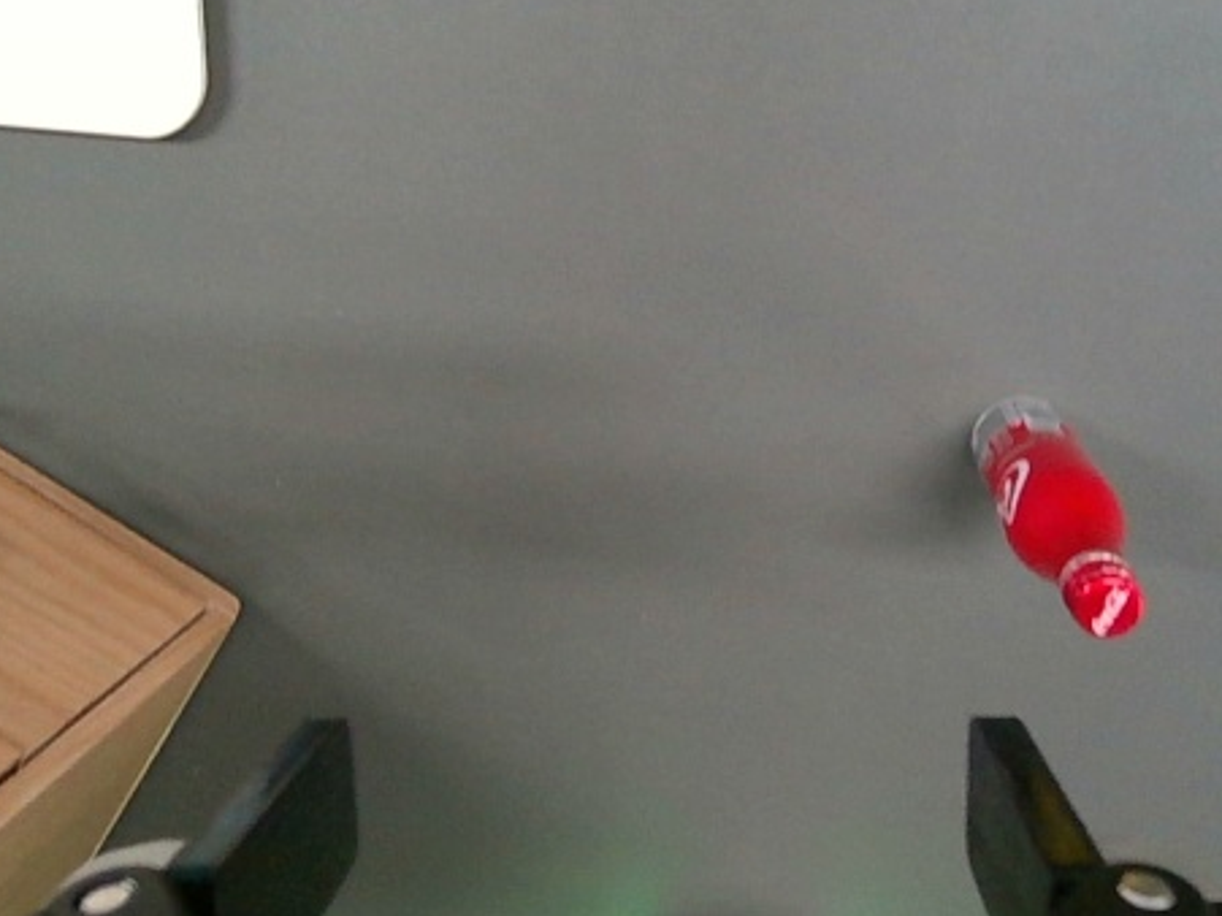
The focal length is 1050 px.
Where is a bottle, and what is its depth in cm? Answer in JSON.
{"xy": [1060, 513], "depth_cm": 43.5}
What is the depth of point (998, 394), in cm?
55.8
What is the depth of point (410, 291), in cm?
56.3
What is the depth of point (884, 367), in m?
0.557
